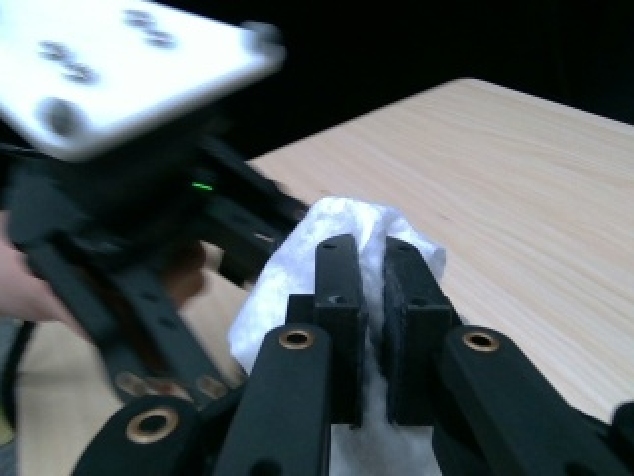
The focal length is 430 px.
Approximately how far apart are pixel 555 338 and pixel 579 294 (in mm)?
44

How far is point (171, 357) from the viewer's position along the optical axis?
0.417 feet

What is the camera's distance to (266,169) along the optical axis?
19.02 inches

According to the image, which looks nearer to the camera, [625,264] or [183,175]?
[183,175]

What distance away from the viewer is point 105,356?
0.12m

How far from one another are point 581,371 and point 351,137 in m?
0.35

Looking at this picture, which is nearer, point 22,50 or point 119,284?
point 22,50

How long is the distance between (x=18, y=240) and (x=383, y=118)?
1.572ft

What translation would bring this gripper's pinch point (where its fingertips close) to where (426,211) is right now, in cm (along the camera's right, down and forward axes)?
(8.8, -3.0, 27.1)

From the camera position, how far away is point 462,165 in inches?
17.01

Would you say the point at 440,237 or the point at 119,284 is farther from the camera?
the point at 440,237

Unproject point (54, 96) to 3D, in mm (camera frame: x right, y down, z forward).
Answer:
(-55, -30, 89)

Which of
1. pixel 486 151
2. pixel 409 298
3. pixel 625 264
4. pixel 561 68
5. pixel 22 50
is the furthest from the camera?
pixel 561 68

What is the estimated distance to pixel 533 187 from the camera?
388mm

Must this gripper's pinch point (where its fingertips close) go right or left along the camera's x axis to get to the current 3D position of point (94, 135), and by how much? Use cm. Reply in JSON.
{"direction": "left", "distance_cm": 5.6}

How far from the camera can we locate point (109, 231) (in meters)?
0.13

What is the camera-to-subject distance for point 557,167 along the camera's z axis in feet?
1.33

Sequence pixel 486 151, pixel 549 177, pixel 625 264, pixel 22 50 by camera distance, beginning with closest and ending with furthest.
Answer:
pixel 22 50
pixel 625 264
pixel 549 177
pixel 486 151

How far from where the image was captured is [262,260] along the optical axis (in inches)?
6.26

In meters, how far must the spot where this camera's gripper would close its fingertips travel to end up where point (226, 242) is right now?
0.06

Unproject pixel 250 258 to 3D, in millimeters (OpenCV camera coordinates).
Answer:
(-25, 8, 161)

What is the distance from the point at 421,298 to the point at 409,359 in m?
0.01

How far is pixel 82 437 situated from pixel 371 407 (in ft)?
0.81

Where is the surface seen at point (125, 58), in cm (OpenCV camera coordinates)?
(-4.4, -4.1, 9.9)

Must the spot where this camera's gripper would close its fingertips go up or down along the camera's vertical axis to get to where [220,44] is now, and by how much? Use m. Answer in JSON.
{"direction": "up", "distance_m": 0.055}

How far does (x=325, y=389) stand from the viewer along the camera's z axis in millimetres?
57
